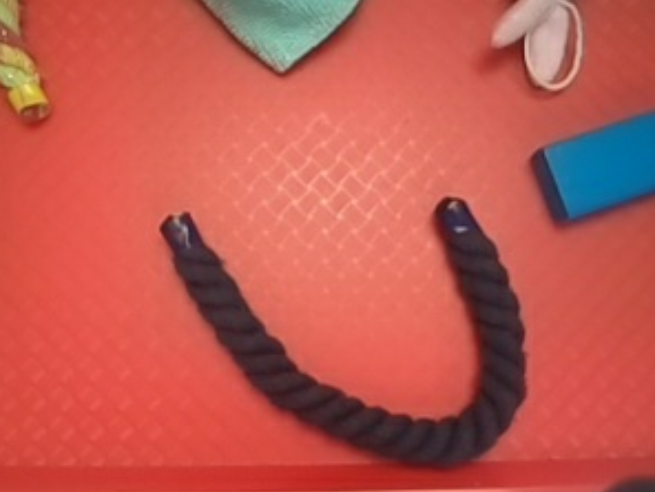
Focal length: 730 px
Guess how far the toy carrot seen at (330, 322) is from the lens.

Not in frame.

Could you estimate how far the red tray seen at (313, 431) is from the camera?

10.9 inches.

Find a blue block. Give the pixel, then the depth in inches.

(618, 160), 11.4 inches

